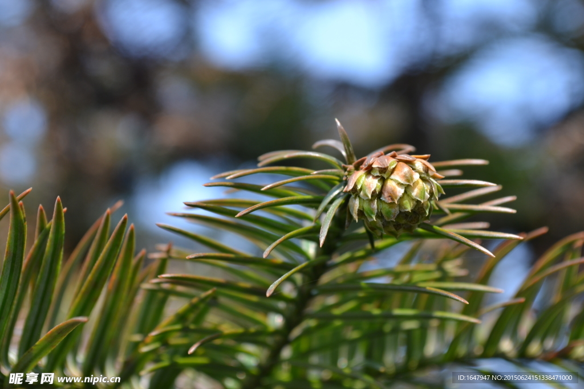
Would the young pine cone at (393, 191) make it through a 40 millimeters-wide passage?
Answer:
yes
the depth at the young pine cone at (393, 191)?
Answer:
10.4 centimeters
